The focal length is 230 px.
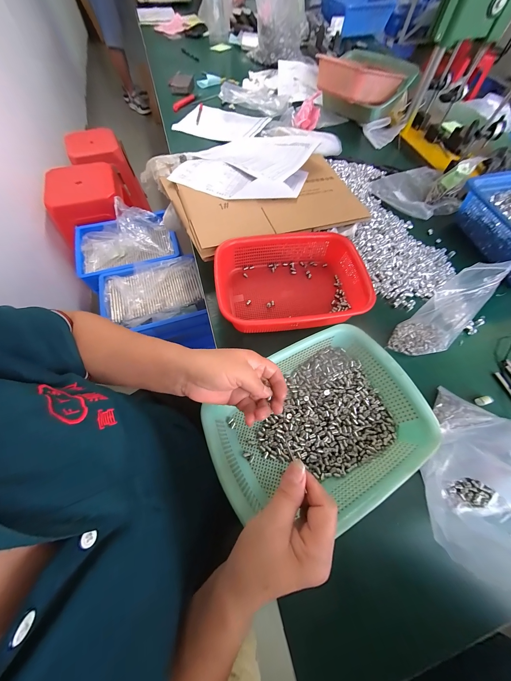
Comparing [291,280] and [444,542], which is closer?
[444,542]

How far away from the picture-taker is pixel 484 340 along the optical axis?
18.93 inches

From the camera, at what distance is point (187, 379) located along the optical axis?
258mm

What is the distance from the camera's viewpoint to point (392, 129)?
0.78 meters

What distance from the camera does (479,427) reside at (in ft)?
1.13

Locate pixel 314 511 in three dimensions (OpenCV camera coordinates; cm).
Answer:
(5.2, 14.9, 19.8)

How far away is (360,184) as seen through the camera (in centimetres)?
64.4

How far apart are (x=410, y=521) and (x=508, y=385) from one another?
32.8cm

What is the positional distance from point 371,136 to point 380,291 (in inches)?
26.13

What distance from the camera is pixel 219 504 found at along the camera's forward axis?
1.084 feet

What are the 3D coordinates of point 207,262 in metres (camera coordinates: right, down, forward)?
(-0.100, -0.163, 0.479)

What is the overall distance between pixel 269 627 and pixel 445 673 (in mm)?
800

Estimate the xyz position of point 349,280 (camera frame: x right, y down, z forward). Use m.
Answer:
(0.215, -0.136, 0.518)

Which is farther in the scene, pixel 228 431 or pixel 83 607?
pixel 228 431

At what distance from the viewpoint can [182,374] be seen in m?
0.26

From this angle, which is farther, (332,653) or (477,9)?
(477,9)

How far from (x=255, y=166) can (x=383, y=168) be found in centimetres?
41.5

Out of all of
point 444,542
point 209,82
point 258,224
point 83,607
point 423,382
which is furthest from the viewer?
point 209,82

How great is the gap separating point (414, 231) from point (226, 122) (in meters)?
0.76

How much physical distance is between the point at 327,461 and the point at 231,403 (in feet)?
0.61

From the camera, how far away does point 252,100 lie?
0.81 metres

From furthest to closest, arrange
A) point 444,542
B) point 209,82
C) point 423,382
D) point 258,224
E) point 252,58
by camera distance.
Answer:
point 252,58 > point 209,82 > point 258,224 > point 423,382 > point 444,542

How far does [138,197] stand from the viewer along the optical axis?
1696 mm
